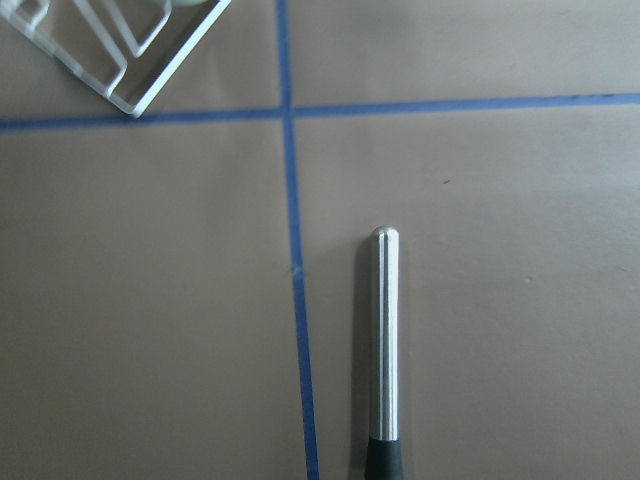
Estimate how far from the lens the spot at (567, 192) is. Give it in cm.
42.3

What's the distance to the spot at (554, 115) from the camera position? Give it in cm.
42.4

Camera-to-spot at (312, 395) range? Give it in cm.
39.3

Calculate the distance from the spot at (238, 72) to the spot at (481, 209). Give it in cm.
24.3

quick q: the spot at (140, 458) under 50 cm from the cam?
Yes

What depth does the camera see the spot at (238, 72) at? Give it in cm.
39.4

